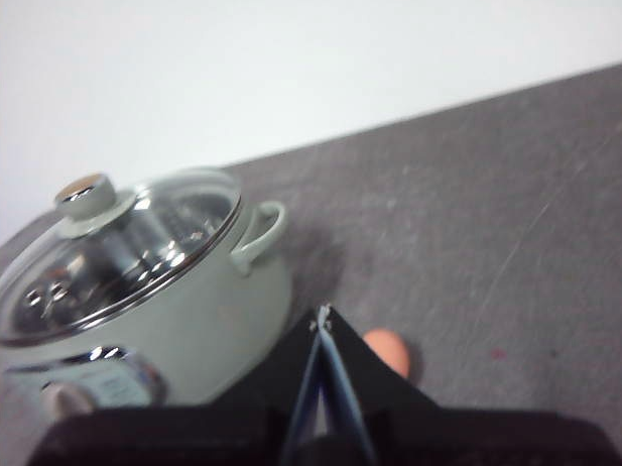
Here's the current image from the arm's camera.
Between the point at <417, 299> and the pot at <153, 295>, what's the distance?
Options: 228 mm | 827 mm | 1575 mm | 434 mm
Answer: 228 mm
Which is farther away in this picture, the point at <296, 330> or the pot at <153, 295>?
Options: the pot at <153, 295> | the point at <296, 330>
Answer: the pot at <153, 295>
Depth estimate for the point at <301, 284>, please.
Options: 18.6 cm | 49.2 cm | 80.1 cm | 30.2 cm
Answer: 49.2 cm
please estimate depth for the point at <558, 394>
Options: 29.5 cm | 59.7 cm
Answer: 29.5 cm
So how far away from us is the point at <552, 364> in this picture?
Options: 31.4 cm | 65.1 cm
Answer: 31.4 cm
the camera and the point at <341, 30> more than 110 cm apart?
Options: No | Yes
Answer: No
